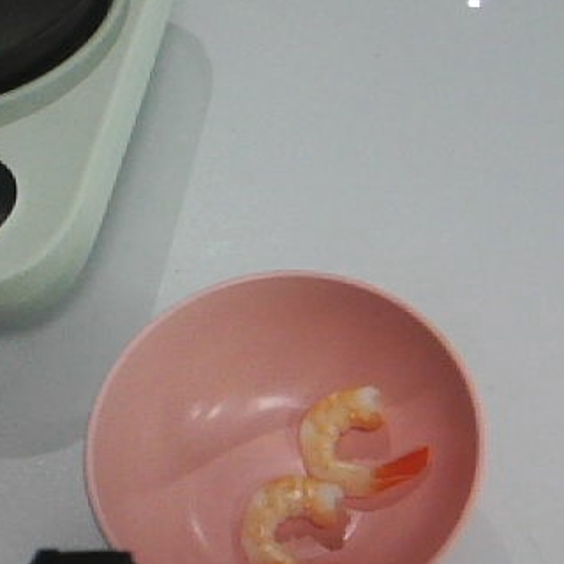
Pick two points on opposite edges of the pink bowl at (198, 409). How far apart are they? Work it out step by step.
True size ≈ 13.2 cm
Edges: (113, 366), (453, 537)
Apparent size = √((453 − 113)² + (537 − 366)²) = 381 px
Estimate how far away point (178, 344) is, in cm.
32.3
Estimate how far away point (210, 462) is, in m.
0.34
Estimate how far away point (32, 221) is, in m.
0.34
